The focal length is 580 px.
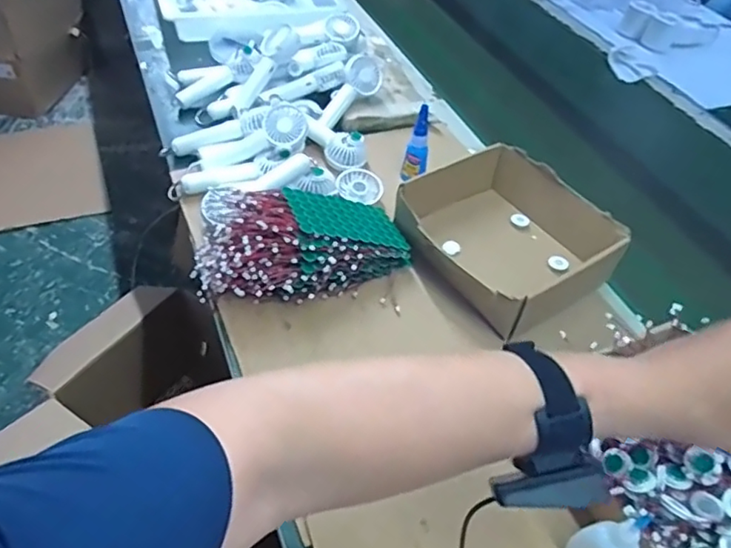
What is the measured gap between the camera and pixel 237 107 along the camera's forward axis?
0.840 metres

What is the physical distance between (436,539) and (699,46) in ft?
3.845

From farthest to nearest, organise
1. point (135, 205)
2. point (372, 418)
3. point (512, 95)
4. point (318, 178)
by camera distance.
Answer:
point (135, 205) > point (512, 95) > point (318, 178) > point (372, 418)

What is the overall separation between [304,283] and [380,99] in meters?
0.402

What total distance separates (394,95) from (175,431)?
72.9cm

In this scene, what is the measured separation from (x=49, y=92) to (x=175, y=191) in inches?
74.81

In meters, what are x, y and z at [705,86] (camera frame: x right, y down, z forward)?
(0.622, -0.343, 1.058)

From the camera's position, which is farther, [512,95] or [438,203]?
[512,95]

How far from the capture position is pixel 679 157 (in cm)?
100.5

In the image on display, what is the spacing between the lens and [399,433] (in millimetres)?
315

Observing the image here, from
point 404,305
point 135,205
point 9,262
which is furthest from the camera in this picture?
point 135,205

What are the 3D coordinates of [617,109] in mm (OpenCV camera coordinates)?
(484, -316, 1113)

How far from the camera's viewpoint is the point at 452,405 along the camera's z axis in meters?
0.322

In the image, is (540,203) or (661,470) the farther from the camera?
(540,203)

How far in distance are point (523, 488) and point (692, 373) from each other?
127 mm

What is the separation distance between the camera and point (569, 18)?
1.217m

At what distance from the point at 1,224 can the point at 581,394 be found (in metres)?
1.811

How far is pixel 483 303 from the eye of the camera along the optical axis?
1.920 ft

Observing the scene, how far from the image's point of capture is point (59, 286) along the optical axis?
5.081 ft

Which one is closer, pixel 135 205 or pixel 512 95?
pixel 512 95

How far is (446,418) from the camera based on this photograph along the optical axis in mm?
321

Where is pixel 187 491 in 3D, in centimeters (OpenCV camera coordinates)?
(-7.8, 9.5, 25.3)

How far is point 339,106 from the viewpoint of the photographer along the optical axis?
0.845 meters
